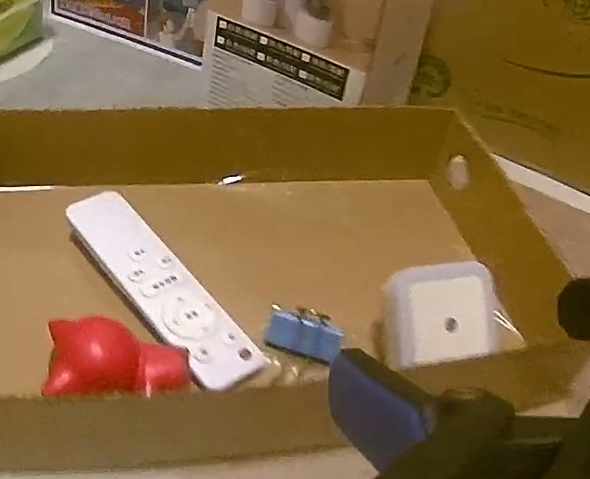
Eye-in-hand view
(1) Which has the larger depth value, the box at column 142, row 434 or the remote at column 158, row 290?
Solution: remote
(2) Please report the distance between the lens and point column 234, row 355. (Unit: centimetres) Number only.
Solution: 34.3
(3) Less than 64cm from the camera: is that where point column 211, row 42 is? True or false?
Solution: true
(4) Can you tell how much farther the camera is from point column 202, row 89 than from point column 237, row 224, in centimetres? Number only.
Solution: 7.6
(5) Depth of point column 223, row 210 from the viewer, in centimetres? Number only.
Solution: 44.0
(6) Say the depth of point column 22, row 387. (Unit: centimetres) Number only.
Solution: 30.9
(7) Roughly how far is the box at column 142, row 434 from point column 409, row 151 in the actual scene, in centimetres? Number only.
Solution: 30.1
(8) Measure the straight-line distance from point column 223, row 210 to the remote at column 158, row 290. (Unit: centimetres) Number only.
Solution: 10.1
